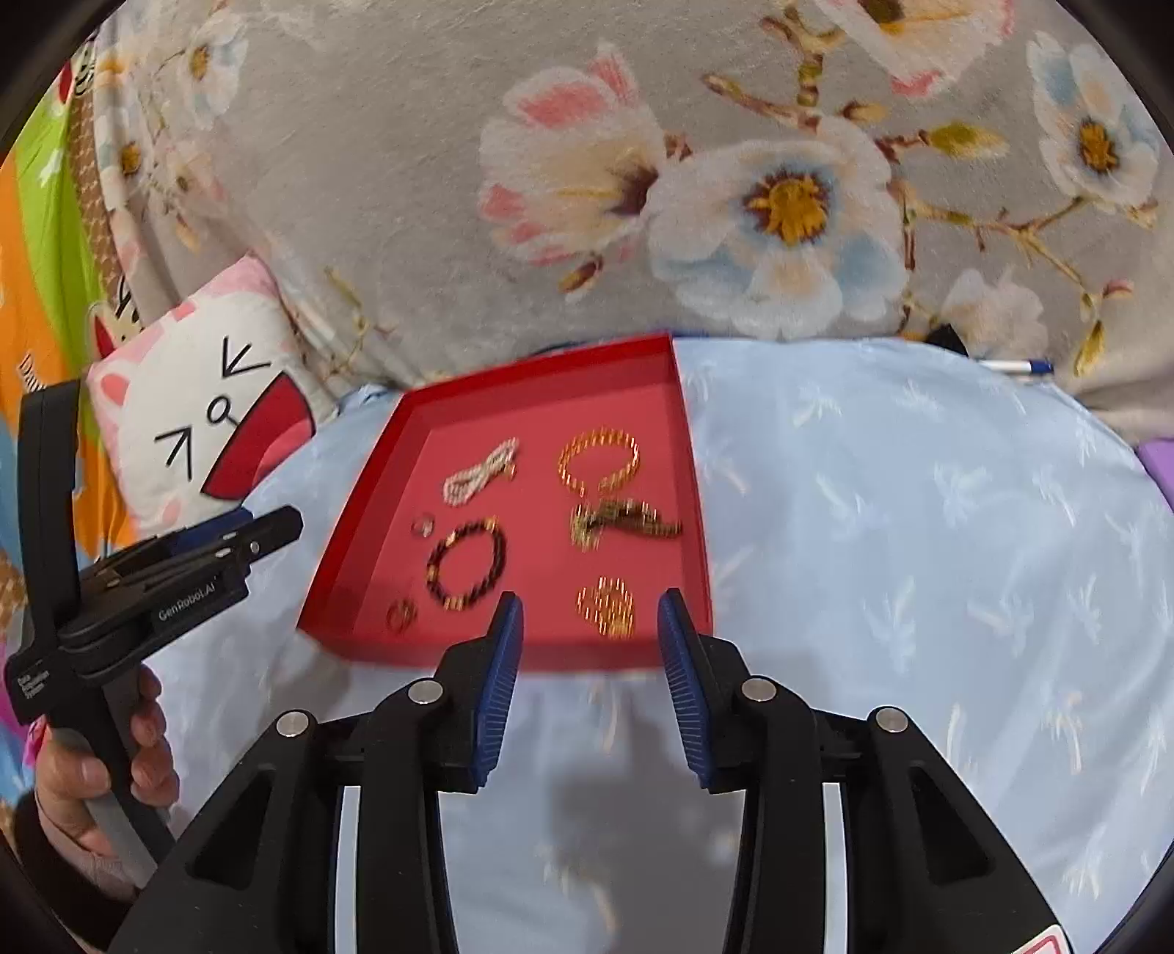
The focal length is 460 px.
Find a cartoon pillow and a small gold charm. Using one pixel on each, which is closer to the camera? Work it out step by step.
Cartoon pillow: pixel (210, 398), depth ≈ 40.9 cm
Small gold charm: pixel (605, 607), depth ≈ 24.9 cm
Depths: 24.9 < 40.9
Answer: small gold charm
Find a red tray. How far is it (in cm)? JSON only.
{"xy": [442, 428], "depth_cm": 41.3}
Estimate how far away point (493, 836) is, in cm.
16.6
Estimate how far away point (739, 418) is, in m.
0.313
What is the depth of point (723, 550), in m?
0.255
